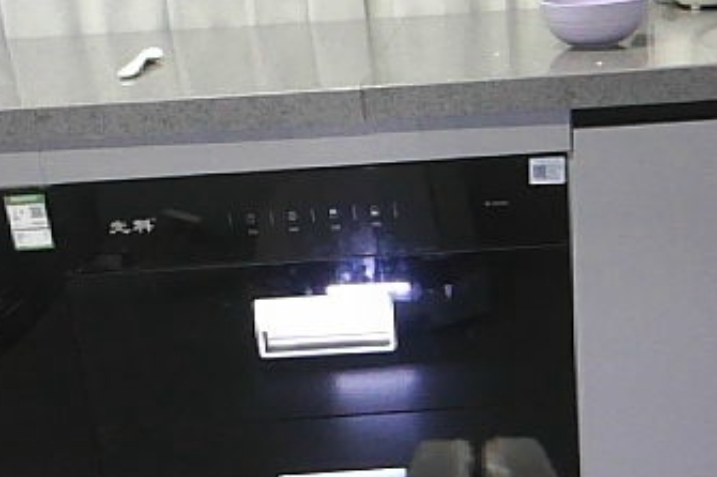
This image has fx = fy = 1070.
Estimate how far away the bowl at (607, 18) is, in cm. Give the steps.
True size ≈ 11.4 cm
Opposite edges: (546, 18), (643, 18)
Apparent size = 643 − 546 = 97 px
Depth = focal length × true size / apparent size = 1070 × 11.4 / 97 = 125.8 cm
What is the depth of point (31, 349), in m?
1.28
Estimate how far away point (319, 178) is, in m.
1.21
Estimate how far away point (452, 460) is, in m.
0.11
